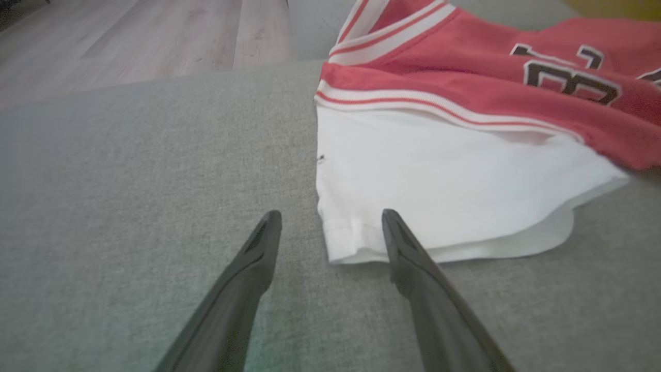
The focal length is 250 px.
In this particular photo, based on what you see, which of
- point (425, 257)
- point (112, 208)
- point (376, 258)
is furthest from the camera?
point (112, 208)

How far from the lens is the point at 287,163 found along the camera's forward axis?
0.144 m

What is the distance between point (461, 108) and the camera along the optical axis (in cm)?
15.5

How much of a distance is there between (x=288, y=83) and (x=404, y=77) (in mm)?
95

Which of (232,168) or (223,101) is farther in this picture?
(223,101)

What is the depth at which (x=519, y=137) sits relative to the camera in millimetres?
138

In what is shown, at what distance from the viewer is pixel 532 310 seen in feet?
0.309

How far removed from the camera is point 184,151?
155 mm

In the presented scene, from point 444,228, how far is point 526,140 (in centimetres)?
7.6

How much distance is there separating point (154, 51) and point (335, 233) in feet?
4.744

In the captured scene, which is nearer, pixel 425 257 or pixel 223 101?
pixel 425 257

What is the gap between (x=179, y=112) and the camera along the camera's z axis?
187mm

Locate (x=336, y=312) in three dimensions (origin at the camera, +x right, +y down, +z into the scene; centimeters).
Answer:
(0.2, 4.4, 9.6)

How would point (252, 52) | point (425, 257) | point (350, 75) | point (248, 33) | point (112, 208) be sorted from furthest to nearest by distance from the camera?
point (248, 33), point (252, 52), point (350, 75), point (112, 208), point (425, 257)

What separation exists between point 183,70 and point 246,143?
1103 mm

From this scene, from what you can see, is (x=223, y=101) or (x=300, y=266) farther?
(x=223, y=101)

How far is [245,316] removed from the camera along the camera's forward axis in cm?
6.8

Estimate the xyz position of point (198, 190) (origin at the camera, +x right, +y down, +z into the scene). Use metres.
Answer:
(-0.071, -0.004, 0.134)

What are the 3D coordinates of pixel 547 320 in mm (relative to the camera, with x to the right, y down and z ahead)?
(81, 46, 92)

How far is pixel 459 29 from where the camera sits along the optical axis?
0.175 m

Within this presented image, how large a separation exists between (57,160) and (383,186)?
0.695ft

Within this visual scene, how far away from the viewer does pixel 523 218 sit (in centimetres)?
10.4

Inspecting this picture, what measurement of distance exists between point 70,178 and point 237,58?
1.105 meters
